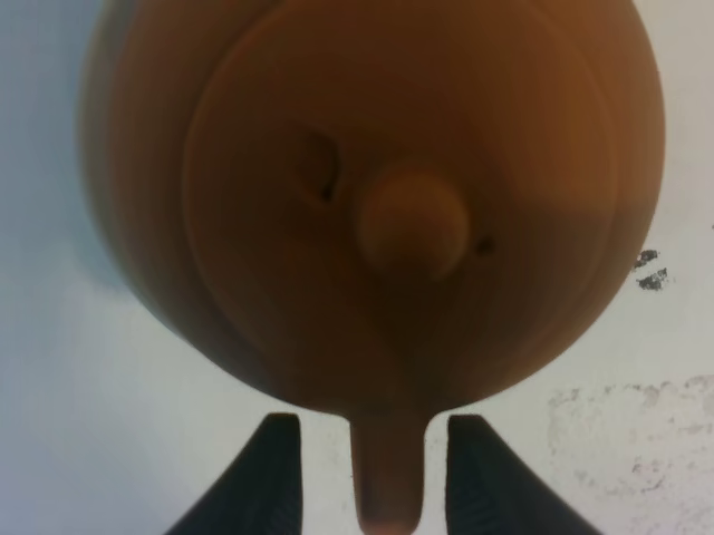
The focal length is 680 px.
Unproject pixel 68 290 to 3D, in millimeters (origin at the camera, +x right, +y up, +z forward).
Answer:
(-66, -6, 158)

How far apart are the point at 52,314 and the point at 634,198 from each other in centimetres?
13.9

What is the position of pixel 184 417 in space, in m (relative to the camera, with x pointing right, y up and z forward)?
(-0.043, -0.038, 0.170)

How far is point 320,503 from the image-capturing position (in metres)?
0.181

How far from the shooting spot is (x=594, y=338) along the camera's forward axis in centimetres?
17.3

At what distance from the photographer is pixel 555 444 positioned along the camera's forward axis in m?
0.182

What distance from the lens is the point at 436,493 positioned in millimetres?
184

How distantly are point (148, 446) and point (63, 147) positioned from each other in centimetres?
7.6

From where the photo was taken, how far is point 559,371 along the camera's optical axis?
0.576ft

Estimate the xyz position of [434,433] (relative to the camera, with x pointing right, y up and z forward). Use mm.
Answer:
(21, -44, 178)

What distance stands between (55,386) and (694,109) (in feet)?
0.537

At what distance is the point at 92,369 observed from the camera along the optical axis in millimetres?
164

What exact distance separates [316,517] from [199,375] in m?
0.052

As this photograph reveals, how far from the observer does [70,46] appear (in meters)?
0.141

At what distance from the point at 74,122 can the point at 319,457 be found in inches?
3.94

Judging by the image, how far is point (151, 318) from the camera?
16.1cm

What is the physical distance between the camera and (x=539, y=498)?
8.3cm

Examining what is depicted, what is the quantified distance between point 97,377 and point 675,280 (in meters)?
0.144
